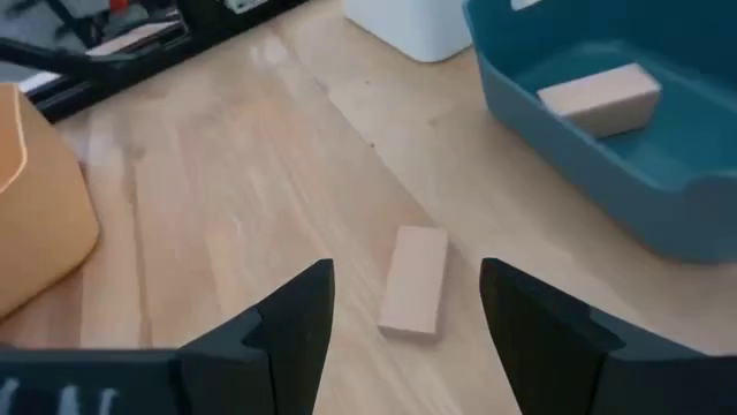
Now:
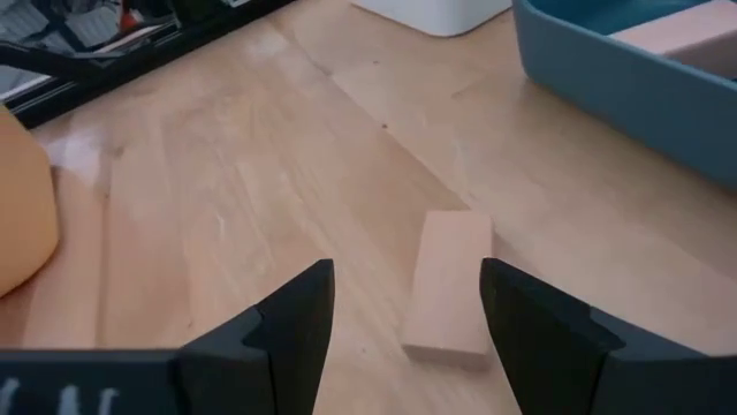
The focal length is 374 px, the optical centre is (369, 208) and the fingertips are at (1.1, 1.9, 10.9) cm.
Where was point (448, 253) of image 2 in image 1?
[414, 260]
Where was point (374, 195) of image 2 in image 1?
[361, 207]
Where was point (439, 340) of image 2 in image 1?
[404, 324]
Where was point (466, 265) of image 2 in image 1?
[427, 270]
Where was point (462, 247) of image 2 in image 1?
[425, 257]
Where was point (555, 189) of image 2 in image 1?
[500, 212]
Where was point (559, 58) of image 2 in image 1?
[507, 106]
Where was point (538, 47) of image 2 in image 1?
[493, 95]
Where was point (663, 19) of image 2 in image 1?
[584, 79]
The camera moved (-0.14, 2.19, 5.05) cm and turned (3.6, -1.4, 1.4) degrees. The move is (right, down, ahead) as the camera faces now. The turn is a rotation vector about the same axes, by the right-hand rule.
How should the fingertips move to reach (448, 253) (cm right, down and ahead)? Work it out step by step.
Match in image 1: (414, 260)
Lens distortion: small
With the camera's turn undone = (414, 260) rotated by (-3.6, 1.4, -1.4) degrees = (425, 283)
Disparity in y = 283 - 253 = 30 px
Pixels from centre = 283 - 208 = 75 px
Depth = (focal length × move down - pixels from centre × move ahead) / disparity = (374 × 2.19 - 75 × 5.05) / 30 = (819.06 - 378.75) / 30 = 440.31 / 30 = 14.7 cm
Right of the camera = (x - centre x) × depth / focal length = (448 - 369) × 14.7 / 374 = 3.1 cm
Down from the camera = (y - centre y) × depth / focal length = (253 - 208) × 14.7 / 374 = 1.8 cm
Offset = (right, down, depth) - fingertips = (3.1, 1.8, 14.7) - (1.1, 1.9, 10.9) = (2.0, -0.1, 3.8) cm
Between the fingers? no
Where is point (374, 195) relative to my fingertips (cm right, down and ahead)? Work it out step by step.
Match in image 1: (361, 207)
Lens distortion: small
With the camera's turn undone = (361, 207) rotated by (-3.6, 1.4, -1.4) degrees = (370, 231)
Disparity in y = 231 - 195 = 36 px
Pixels from centre = 231 - 208 = 23 px
Depth = (focal length × move down - pixels from centre × move ahead) / disparity = (374 × 2.19 - 23 × 5.05) / 36 = (819.06 - 116.15) / 36 = 702.91 / 36 = 19.5 cm
Right of the camera = (x - centre x) × depth / focal length = (374 - 369) × 19.5 / 374 = 0.3 cm
Down from the camera = (y - centre y) × depth / focal length = (195 - 208) × 19.5 / 374 = -0.7 cm
Offset = (right, down, depth) - fingertips = (0.3, -0.7, 19.5) - (1.1, 1.9, 10.9) = (-0.8, -2.6, 8.6) cm
Between the fingers? no
